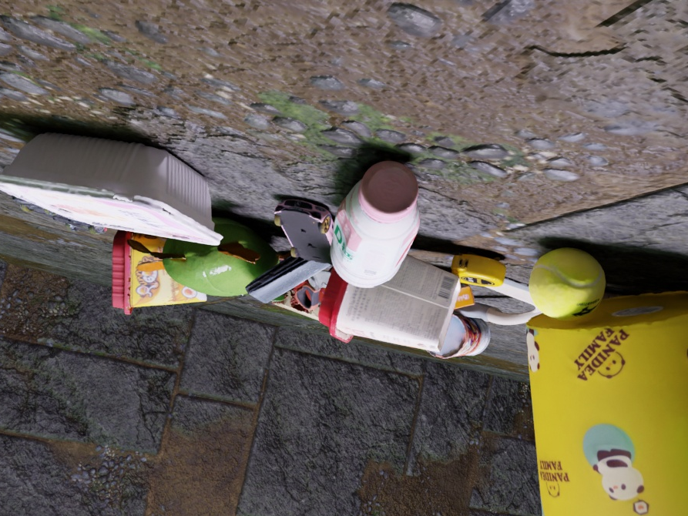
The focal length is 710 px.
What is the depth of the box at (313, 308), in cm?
113.0
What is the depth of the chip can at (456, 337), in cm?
113.2
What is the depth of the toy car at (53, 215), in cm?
84.3
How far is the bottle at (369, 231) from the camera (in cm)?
57.0
